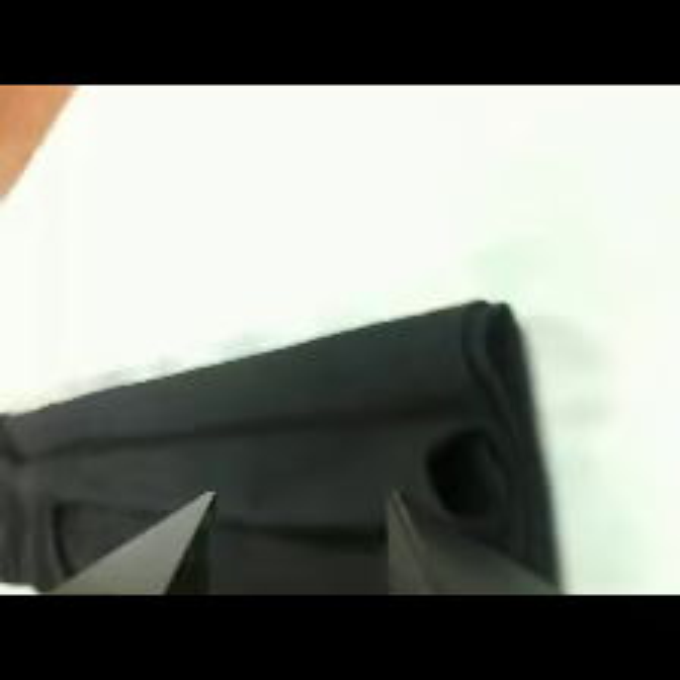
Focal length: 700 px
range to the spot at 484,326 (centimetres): 20.0
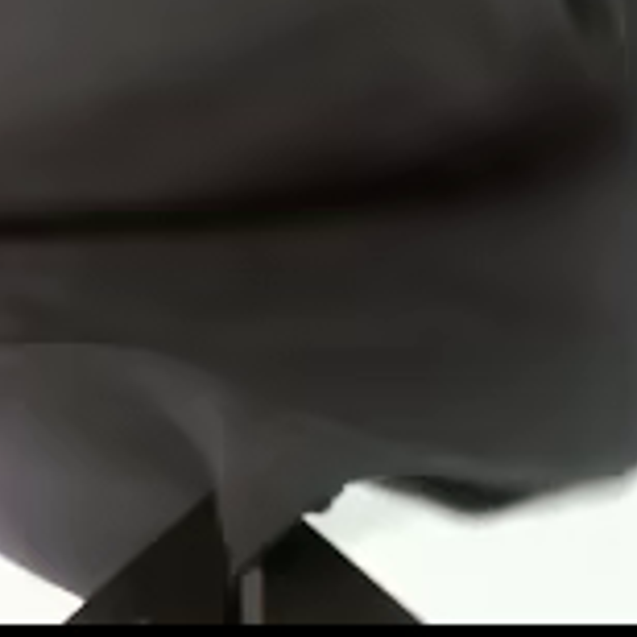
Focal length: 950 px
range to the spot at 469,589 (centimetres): 27.2
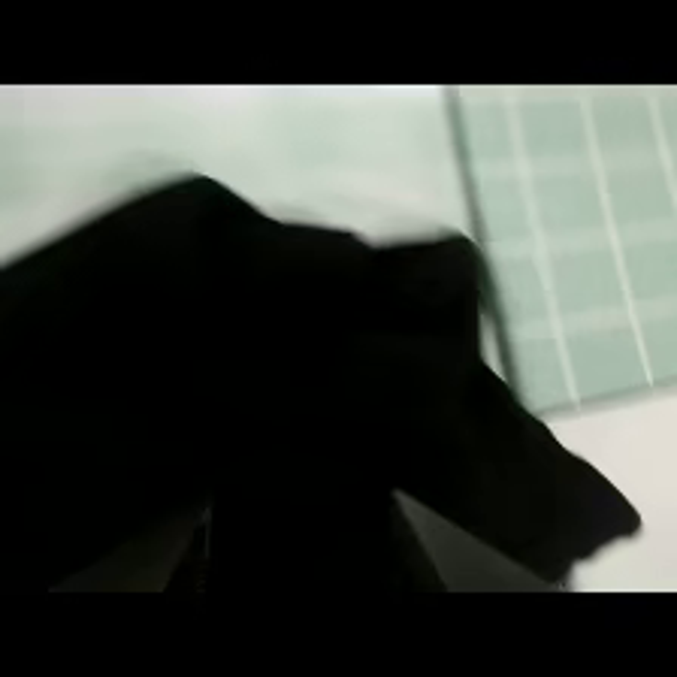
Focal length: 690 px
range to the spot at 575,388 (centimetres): 39.6
